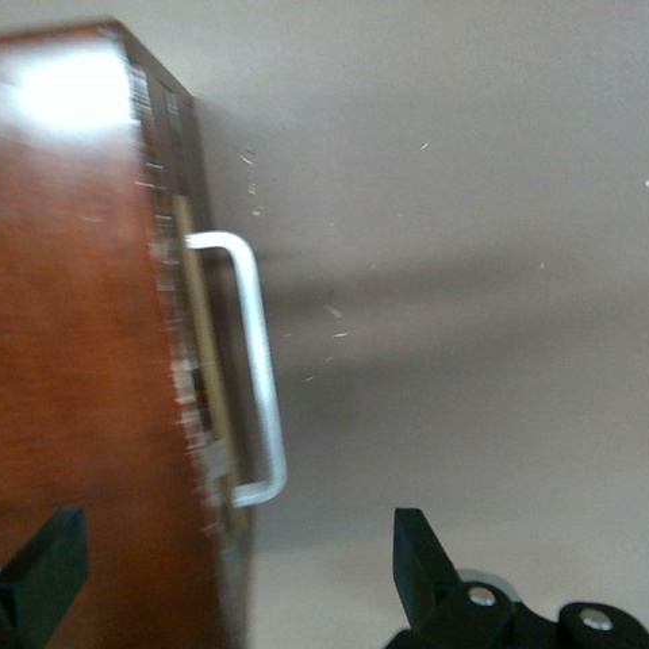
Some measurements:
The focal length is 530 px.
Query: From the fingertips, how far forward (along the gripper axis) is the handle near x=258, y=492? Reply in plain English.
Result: In the gripper's forward direction, the gap from the tips to the handle near x=258, y=492 measures 16 cm.
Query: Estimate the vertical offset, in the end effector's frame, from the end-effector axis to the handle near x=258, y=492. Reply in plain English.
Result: In the gripper's own frame, the vertical correction needed to align with the handle near x=258, y=492 is 5 cm down.
